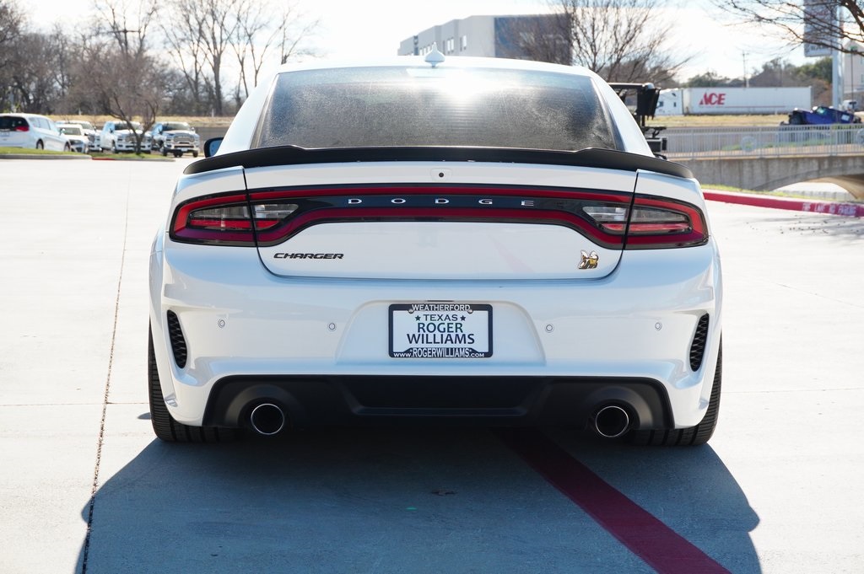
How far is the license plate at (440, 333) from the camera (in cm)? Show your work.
Opposite edges: (388, 330), (493, 330)
Actual size ≈ 31.7 cm
Size in the image = 493 − 388 = 105 px
Focal length ≈ 1680 px
Depth = focal length × actual size / size in the image = 1680 × 31.7 / 105 = 507.2 cm
